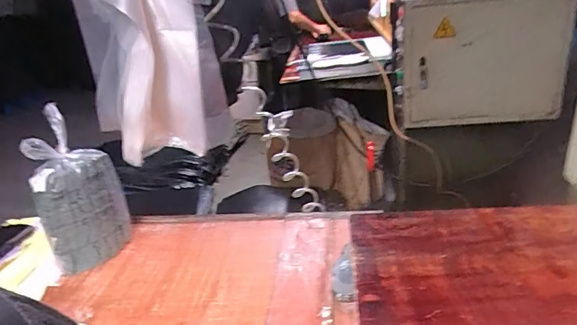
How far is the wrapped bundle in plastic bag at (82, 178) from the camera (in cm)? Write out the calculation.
Edge pixels: (44, 105), (105, 262)
Real size ≈ 46.0 cm
Size in the image = √((105 − 44)² + (262 − 105)²) = 168 px
Focal length ≈ 420 px
Depth = focal length × real size / size in the image = 420 × 46.0 / 168 = 115.0 cm
